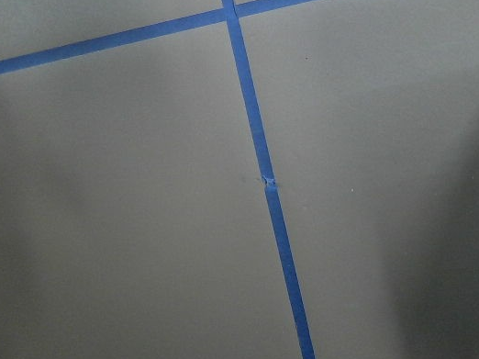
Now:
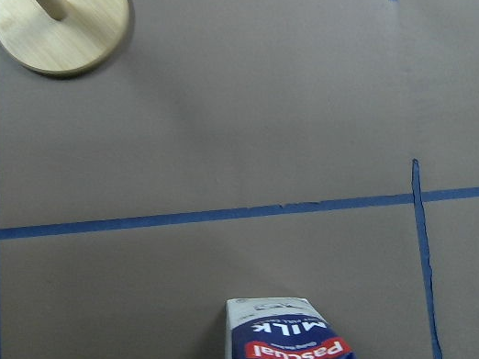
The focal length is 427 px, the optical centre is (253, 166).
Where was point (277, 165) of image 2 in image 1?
out of view
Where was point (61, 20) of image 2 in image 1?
out of view
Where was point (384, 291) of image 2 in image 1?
out of view
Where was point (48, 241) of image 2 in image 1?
[296, 10]
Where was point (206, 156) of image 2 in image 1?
out of view
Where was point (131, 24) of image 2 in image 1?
out of view
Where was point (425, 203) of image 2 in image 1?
out of view
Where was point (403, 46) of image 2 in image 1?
out of view
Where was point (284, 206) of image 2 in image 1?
out of view
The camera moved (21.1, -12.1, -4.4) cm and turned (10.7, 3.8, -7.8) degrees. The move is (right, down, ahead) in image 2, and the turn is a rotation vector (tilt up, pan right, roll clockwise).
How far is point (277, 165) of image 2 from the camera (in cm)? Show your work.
Same point in image 1: out of view, so can't triangulate
Depth ≈ 41.4 cm
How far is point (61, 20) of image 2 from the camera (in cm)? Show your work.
Same point in image 1: out of view, so can't triangulate
Depth ≈ 40.6 cm
